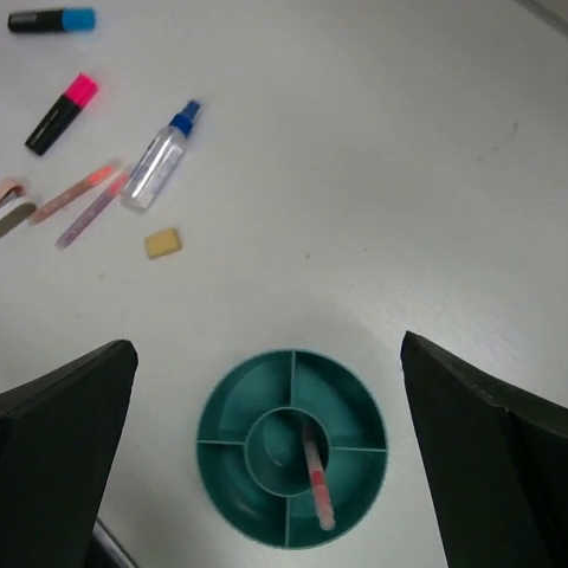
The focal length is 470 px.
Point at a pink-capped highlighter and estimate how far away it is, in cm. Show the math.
Position in the image: (83, 89)
Opposite edges: (32, 149), (92, 78)
Span in pixels = √((92 − 32)² + (149 − 78)²) = 93 px
Real span ≈ 10.5 cm
Depth = focal length × real span ÷ span in pixels = 470 × 10.5 ÷ 93 = 53.1 cm
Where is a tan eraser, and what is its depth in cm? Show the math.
Position in the image: (161, 243)
Opposite edges: (146, 247), (179, 238)
Span in pixels = √((179 − 146)² + (247 − 238)²) = 34 px
Real span ≈ 3.6 cm
Depth = focal length × real span ÷ span in pixels = 470 × 3.6 ÷ 34 = 49.8 cm
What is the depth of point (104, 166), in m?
0.518
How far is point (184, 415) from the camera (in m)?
0.462
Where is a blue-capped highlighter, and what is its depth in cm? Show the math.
Position in the image: (53, 20)
Opposite edges: (7, 22), (95, 19)
Span in pixels = √((95 − 7)² + (22 − 19)²) = 88 px
Real span ≈ 10.7 cm
Depth = focal length × real span ÷ span in pixels = 470 × 10.7 ÷ 88 = 57.1 cm
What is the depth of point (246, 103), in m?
0.518
